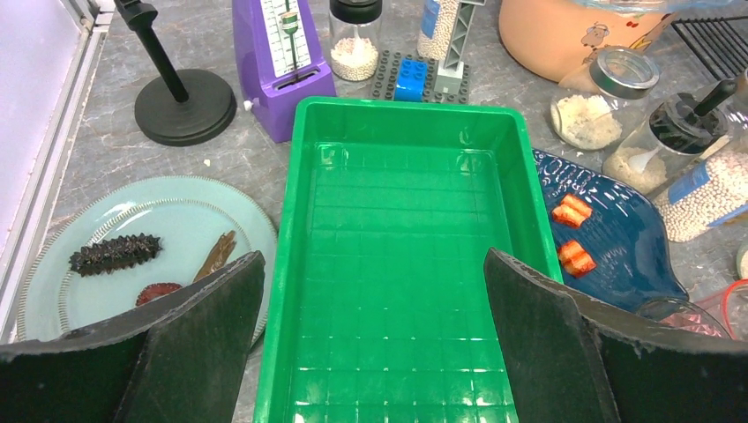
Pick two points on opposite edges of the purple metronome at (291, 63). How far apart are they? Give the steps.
Physical size: about 10.1 cm
Opposite edges: (239, 75), (323, 57)
Apparent size = sqrt((323 - 239)^2 + (75 - 57)^2) = 86 px
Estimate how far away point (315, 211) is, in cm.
40.6
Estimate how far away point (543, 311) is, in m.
0.097
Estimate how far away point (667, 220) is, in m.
0.415
